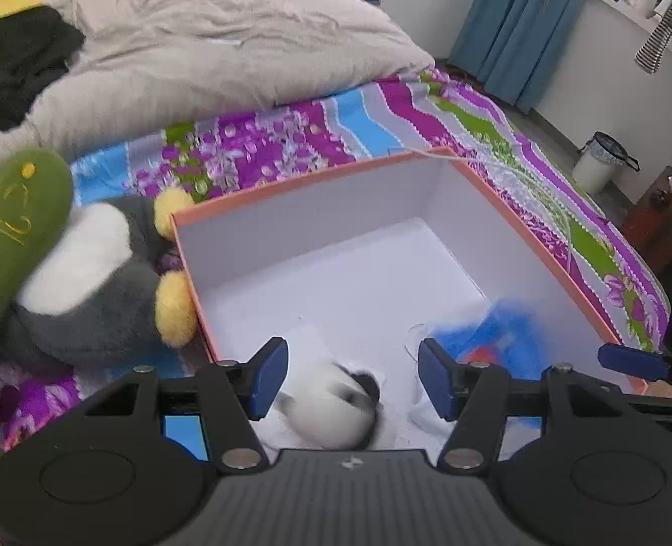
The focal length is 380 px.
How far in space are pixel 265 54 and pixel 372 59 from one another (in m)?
0.230

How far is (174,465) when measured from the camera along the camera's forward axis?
0.181 ft

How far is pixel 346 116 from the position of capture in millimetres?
586

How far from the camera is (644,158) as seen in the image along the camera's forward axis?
4.885 feet

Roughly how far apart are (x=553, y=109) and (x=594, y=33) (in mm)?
578

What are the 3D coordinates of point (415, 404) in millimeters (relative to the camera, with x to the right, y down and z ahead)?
(76, 128, 345)

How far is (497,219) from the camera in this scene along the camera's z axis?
1.236ft

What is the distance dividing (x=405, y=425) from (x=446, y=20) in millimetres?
2242

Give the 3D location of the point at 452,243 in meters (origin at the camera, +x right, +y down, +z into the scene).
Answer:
(0.146, -0.036, 0.456)

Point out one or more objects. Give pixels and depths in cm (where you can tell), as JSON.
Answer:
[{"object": "small panda plush", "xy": [330, 408]}, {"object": "grey-and-white penguin plush", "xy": [88, 280], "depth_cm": 25.7}]

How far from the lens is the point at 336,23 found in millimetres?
753

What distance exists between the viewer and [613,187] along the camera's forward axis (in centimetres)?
170.5

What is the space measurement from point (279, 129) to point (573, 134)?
208.5cm

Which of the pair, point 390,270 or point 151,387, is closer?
point 151,387

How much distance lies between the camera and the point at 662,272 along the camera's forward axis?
118.9 cm

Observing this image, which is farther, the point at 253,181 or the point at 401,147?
the point at 401,147

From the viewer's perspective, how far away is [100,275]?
0.860ft

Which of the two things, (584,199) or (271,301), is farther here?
(584,199)
